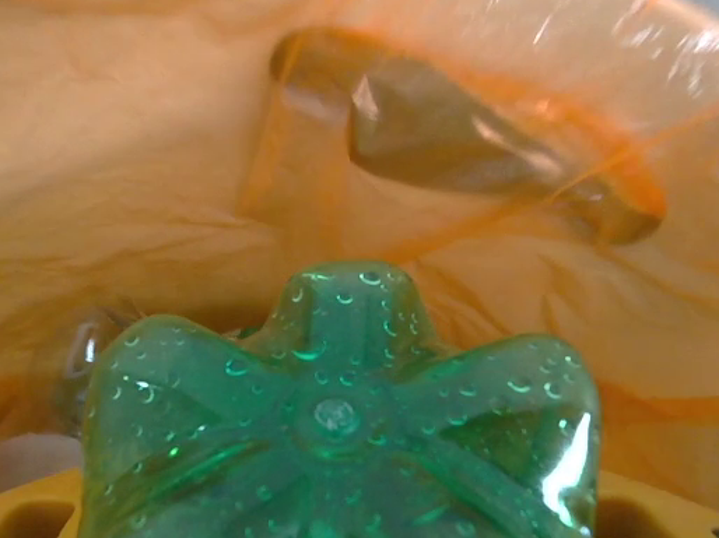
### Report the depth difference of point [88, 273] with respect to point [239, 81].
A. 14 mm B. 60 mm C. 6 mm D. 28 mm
B.

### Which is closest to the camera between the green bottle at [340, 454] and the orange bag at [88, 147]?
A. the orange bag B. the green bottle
B.

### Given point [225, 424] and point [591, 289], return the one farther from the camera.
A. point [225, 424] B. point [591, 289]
B.

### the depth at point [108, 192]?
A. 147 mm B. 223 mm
A.

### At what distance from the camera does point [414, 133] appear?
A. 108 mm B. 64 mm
A.

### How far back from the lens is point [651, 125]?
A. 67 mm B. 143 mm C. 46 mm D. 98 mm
D.

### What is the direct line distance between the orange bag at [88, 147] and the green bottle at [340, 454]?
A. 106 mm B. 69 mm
A.

